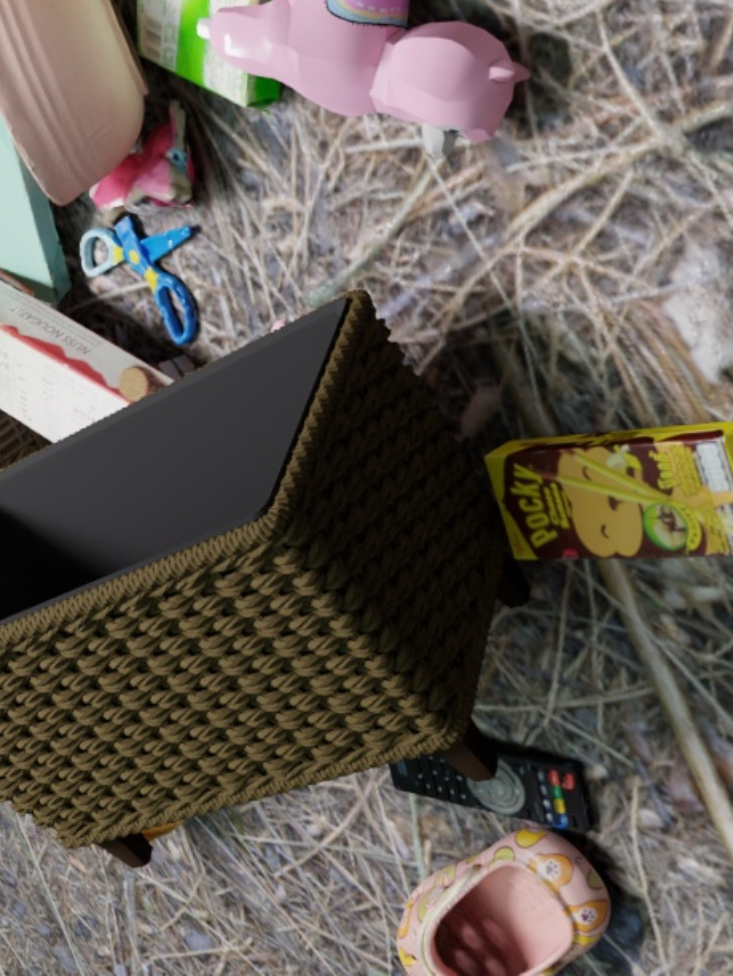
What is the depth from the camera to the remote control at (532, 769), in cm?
88.2
